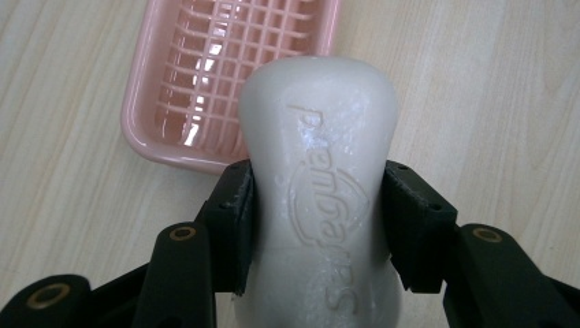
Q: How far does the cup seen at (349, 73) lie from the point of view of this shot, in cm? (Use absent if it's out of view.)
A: absent
Q: At which pixel can you see the pink slotted soap dish, and how far away, in cm? (Use absent if it's out of view.)
A: (226, 75), 14.9 cm
Q: How far is the spot at (417, 153) located from the spot at (571, 171), in cm?
A: ~8.6 cm.
Q: What's the z-distance of the spot at (157, 175) from the camera, in cm?
A: ~15.9 cm.
